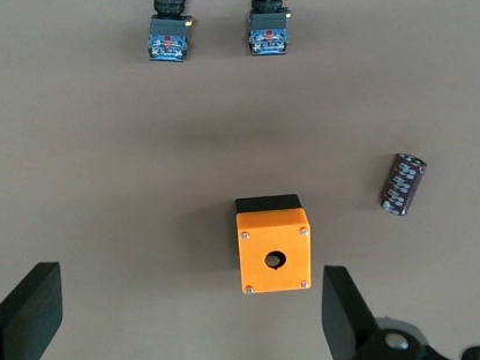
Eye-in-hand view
**Please work out how wide the dark capacitor is.
1: 4.7 cm
2: 3.2 cm**
2

**What size is the dark capacitor along its longest edge?
1: 2.5 cm
2: 4.1 cm
3: 1.6 cm
4: 6.6 cm**
4

**Find the distance between the dark capacitor and the camera.
1: 47.3 cm
2: 5.0 cm
3: 10.5 cm
4: 22.3 cm**
1

